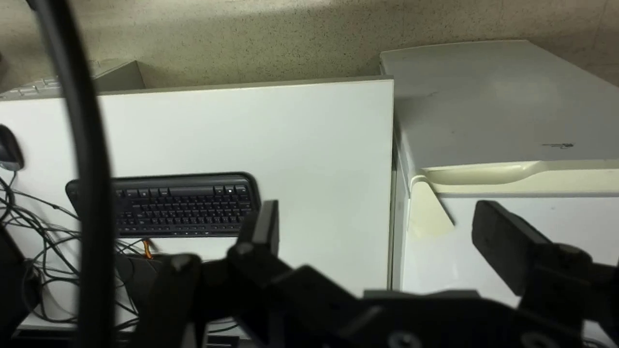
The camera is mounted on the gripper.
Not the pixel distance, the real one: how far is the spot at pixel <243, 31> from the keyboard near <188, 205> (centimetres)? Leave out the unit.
80.3
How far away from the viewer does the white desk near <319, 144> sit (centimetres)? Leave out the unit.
69.9
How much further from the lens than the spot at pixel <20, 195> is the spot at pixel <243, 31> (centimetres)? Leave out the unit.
47.3
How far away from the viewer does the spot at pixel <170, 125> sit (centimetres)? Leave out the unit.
72.1
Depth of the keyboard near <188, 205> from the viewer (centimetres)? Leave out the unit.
81.0
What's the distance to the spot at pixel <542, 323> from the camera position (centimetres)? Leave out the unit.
7.7
